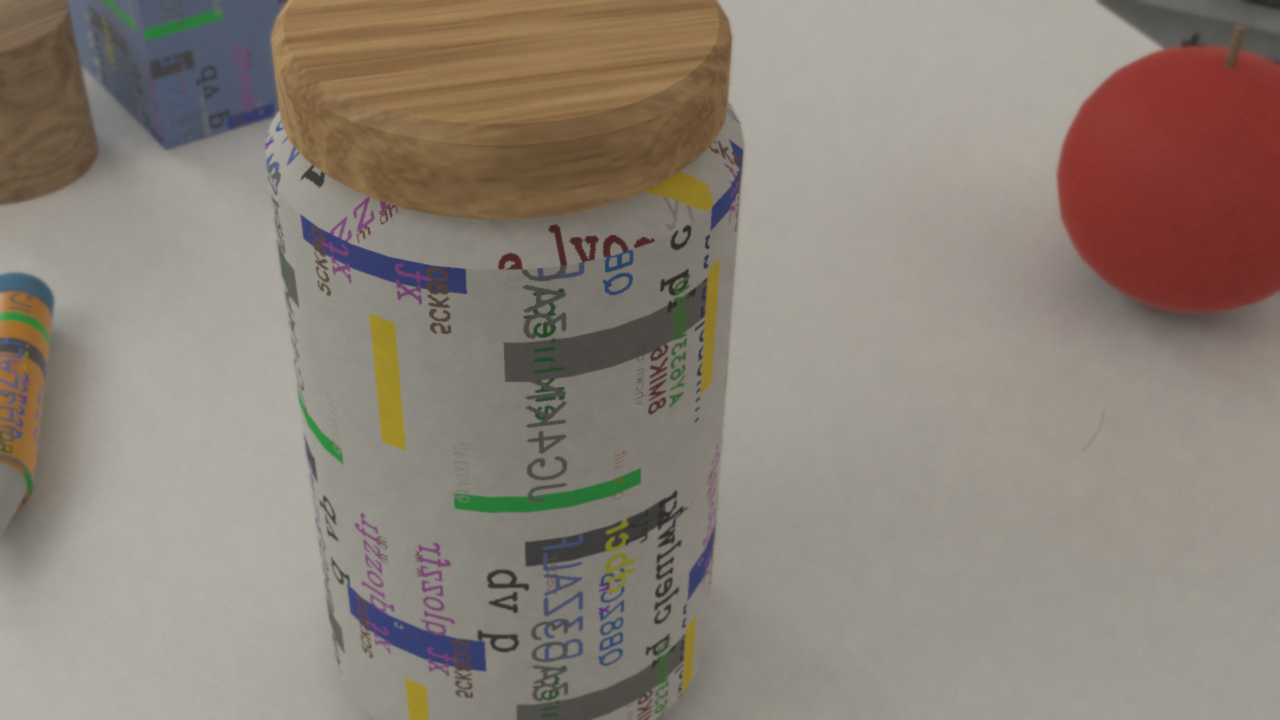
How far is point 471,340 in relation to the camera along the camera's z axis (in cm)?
22.8

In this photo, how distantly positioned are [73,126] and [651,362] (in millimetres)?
263

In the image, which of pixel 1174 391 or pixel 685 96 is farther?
pixel 1174 391

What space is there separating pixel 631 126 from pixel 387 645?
4.31 inches

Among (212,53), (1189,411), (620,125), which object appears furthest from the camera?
(212,53)

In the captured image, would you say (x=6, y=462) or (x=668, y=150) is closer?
(x=668, y=150)

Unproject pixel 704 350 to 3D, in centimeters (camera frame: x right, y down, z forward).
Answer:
(1.0, -0.1, 25.1)

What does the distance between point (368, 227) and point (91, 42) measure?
11.71 inches

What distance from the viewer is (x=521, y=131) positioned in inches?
8.35

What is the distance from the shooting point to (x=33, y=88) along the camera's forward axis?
1.392ft

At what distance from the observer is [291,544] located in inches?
13.32

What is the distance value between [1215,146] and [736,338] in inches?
4.75

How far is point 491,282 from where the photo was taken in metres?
0.22

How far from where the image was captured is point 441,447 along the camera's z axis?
242 mm

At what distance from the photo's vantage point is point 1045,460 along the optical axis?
14.39 inches

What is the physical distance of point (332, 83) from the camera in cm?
22.0

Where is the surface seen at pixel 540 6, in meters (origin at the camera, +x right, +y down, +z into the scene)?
(-0.015, -0.053, 0.240)
